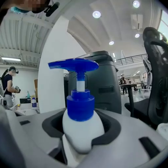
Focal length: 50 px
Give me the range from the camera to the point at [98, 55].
37.8 centimeters
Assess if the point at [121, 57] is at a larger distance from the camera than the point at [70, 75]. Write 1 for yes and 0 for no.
1
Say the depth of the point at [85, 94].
7.2 centimeters
